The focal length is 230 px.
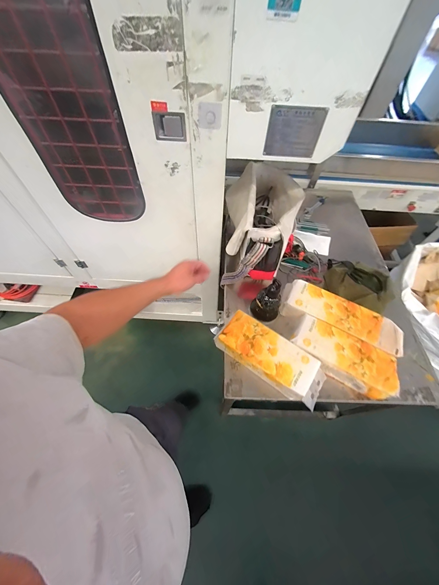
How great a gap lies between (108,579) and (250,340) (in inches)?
23.17

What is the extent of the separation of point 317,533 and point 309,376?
3.862 feet

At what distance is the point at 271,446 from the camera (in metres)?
1.610

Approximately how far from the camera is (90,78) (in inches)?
21.70

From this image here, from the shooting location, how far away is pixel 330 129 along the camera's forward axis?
0.607 metres

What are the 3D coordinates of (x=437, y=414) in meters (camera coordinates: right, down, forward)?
(1.618, 0.903, 1.730)

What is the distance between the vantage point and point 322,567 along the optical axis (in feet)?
3.730

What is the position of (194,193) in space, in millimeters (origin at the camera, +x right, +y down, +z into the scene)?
(-86, -337, 796)

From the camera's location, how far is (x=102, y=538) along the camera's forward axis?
21.4cm

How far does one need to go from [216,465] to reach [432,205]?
2272 mm

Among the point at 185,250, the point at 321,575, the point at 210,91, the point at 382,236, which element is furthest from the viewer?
the point at 382,236

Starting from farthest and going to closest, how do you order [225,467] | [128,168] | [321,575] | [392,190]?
[225,467]
[392,190]
[321,575]
[128,168]

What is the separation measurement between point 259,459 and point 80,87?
6.670 ft

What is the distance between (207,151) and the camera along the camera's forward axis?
0.666 m

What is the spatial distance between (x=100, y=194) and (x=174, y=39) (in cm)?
51.2

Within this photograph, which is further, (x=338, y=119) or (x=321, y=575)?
(x=321, y=575)

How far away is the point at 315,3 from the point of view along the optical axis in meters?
0.438

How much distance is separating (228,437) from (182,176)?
5.754ft

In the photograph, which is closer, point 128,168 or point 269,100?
point 269,100

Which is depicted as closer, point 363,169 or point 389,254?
point 363,169

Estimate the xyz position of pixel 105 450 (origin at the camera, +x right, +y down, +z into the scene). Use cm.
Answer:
(-13.5, 18.8, 27.8)

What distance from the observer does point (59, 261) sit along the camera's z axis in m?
1.135

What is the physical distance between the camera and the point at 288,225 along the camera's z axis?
0.858 meters
